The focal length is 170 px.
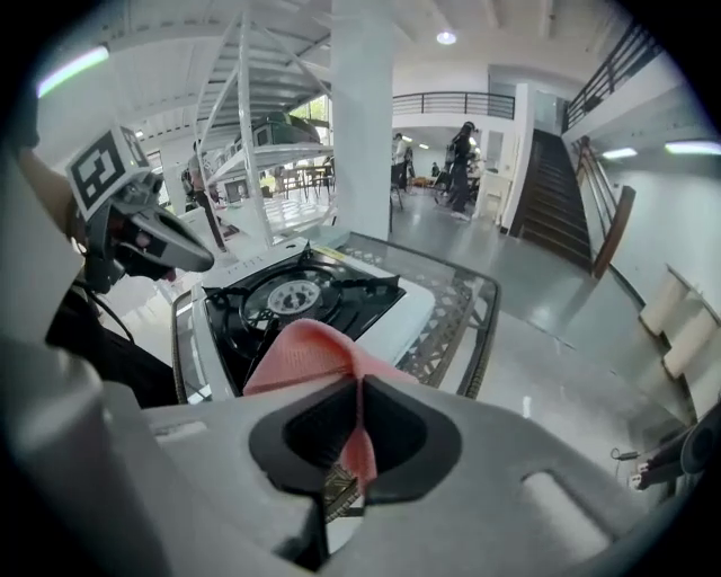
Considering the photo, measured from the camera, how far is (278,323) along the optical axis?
0.521 ft

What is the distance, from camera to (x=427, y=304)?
20.7cm

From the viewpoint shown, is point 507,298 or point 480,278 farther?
point 507,298

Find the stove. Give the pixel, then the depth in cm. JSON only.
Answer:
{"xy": [388, 311], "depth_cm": 18.9}

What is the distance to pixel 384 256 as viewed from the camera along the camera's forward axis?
1.613 feet

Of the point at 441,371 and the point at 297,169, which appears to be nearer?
the point at 441,371

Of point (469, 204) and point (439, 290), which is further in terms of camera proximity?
point (469, 204)

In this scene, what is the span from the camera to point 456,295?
0.346 m

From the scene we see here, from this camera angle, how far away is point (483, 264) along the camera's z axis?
1.388 meters

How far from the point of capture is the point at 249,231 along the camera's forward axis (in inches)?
35.79

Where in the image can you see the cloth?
(311,352)

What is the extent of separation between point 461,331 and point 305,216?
1058 mm

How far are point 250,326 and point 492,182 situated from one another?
10.884 feet

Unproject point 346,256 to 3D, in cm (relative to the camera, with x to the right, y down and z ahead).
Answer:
(-3.1, -6.0, 30.0)

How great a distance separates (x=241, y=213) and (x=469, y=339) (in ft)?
5.996

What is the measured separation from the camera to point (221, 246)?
202.6 centimetres

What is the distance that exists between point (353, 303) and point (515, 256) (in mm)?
2123

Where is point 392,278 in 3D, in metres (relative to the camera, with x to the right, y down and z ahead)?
(0.036, -0.013, 0.209)

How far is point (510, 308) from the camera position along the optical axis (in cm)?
96.5
